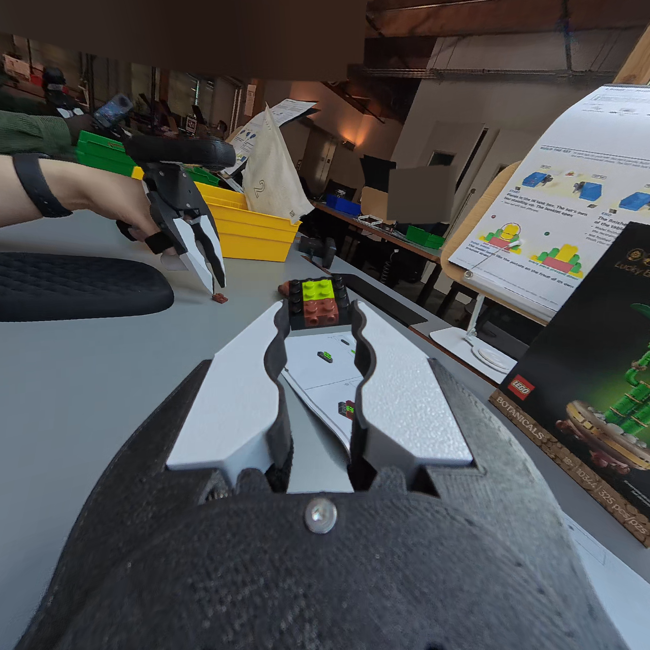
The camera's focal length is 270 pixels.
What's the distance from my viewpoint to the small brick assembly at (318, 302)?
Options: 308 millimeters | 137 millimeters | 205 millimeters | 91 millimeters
137 millimeters
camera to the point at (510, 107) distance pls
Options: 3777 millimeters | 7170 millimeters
3777 millimeters
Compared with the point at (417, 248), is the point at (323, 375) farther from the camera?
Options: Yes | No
No
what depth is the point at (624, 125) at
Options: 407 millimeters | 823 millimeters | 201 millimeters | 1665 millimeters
407 millimeters
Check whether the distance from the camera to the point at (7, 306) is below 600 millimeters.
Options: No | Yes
Yes
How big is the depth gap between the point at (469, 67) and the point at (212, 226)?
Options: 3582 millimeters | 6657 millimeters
3582 millimeters
